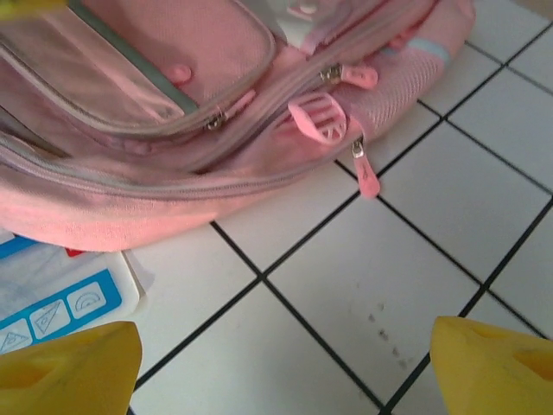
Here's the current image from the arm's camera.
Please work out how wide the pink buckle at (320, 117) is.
32mm
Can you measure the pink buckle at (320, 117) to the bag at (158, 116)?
100mm
